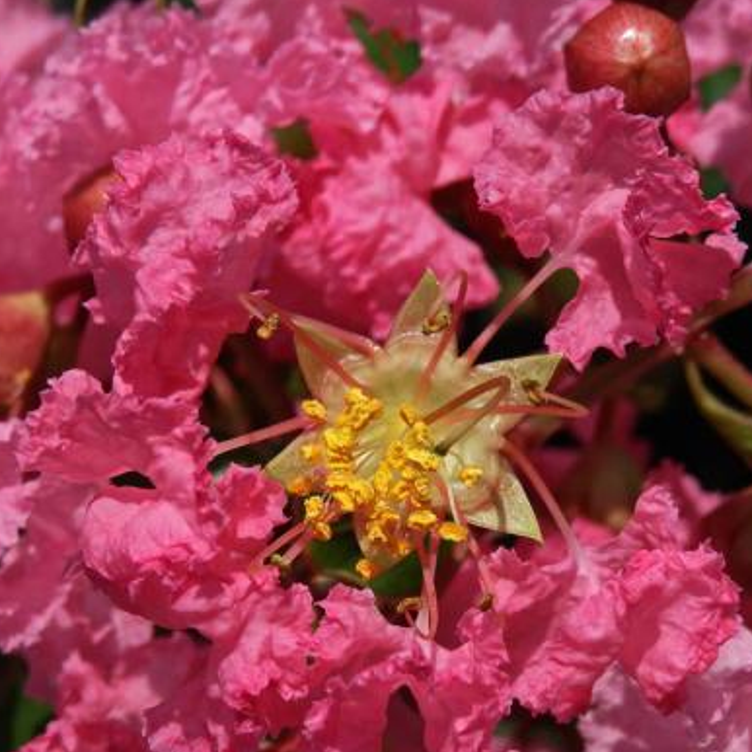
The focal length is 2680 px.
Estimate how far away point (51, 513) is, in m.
0.168
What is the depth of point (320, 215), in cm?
16.9
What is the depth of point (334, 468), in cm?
16.2
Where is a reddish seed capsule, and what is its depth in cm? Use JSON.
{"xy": [632, 59], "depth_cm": 16.2}
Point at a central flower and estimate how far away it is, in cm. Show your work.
Position in the image: (410, 433)
Opposite edges: (269, 464), (542, 406)
Size in the image = √((542 - 269)² + (464 - 406)²) = 279 px
Physical size ≈ 1.7 cm
Depth = focal length × physical size / size in the image = 2680 × 1.7 / 279 = 16.3 cm
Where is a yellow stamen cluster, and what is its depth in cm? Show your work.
Position in the image: (375, 476)
Opposite edges: (310, 400), (454, 542)
Size in the image = √((454 - 310)² + (542 - 400)²) = 202 px
Physical size ≈ 1.2 cm
Depth = focal length × physical size / size in the image = 2680 × 1.2 / 202 = 15.9 cm
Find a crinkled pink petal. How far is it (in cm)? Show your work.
Position in the image: (608, 219)
Opposite edges: (521, 108), (688, 320)
Size in the image = √((688 - 521)² + (320 - 108)²) = 270 px
Physical size ≈ 1.6 cm
Depth = focal length × physical size / size in the image = 2680 × 1.6 / 270 = 15.9 cm
